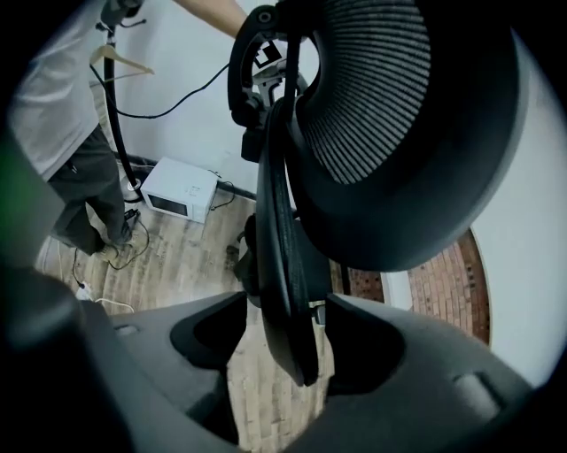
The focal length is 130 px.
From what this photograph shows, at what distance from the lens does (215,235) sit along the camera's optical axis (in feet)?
3.336

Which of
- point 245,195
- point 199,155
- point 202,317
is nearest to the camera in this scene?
point 202,317

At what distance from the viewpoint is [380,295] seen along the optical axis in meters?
1.162

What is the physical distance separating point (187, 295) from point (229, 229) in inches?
23.75

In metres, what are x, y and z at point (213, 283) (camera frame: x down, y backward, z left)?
(0.416, -0.873, 0.517)

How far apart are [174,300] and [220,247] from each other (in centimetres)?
51.1

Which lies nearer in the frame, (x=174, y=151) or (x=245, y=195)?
(x=174, y=151)

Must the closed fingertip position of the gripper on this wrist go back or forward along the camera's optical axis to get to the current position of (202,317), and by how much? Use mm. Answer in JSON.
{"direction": "back", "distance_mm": 51}

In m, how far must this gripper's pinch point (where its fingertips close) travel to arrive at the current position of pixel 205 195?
0.913

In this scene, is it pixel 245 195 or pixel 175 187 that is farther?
pixel 245 195

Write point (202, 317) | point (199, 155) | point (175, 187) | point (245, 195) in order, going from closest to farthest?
1. point (202, 317)
2. point (175, 187)
3. point (199, 155)
4. point (245, 195)

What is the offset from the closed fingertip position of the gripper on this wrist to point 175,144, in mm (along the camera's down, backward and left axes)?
(-659, -623, 791)

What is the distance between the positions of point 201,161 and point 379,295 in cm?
211.0

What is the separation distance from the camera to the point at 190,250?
2.849 ft

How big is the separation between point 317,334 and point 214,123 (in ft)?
6.537

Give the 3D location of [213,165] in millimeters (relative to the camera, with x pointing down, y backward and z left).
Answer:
(-493, -952, 568)

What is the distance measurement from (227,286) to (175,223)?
0.629 metres

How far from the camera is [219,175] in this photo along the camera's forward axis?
3.120 feet

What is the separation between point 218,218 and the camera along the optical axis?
108.4 centimetres

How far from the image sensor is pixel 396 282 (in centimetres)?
72.5

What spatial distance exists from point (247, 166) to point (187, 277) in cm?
94.1

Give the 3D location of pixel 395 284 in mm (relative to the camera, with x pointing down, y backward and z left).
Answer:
(394, -717, -757)

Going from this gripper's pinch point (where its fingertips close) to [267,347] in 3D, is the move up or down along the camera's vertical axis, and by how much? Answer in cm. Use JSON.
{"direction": "down", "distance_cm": 92.7}

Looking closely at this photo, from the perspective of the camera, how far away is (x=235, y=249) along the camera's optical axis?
106.3 cm

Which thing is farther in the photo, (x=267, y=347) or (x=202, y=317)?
(x=267, y=347)

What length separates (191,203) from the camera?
0.742 meters

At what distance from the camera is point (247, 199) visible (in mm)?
1319
